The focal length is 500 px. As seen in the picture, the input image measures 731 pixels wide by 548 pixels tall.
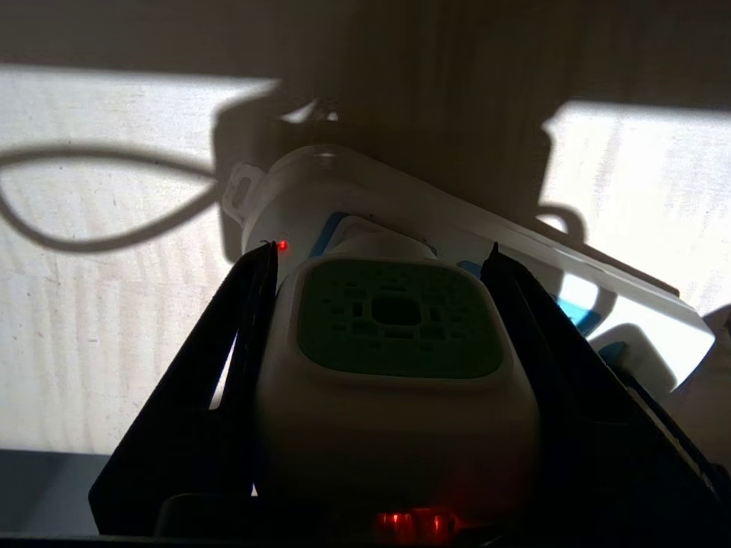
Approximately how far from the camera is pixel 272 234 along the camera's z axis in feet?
0.534

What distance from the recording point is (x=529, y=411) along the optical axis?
3.24 inches

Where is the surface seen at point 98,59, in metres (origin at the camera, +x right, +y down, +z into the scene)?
(-0.088, -0.071, 0.160)

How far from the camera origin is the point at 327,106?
17.1 cm

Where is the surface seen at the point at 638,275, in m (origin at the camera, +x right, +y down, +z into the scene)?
(0.111, 0.001, 0.208)

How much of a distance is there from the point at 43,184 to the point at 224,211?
0.222ft

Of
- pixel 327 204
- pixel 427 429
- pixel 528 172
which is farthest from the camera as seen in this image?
pixel 528 172

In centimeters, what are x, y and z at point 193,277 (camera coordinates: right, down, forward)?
(-7.1, 0.1, 20.2)

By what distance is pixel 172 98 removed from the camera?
0.167m

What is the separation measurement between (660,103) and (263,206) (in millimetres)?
140

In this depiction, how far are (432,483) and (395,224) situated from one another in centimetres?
9.7

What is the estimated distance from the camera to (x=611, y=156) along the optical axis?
0.606 feet

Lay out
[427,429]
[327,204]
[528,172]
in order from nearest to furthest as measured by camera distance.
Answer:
[427,429] < [327,204] < [528,172]

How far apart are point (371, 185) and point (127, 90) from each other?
89 mm

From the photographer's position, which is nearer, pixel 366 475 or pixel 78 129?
pixel 366 475

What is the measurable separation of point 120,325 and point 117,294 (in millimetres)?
16

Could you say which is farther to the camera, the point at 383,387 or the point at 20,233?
the point at 20,233

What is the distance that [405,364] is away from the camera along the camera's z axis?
83mm

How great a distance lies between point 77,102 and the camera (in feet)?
0.544

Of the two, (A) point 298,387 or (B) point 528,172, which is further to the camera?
(B) point 528,172

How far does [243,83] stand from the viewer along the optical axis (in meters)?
0.166

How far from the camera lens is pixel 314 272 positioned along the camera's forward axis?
10.1 centimetres

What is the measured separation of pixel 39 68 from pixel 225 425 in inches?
5.90
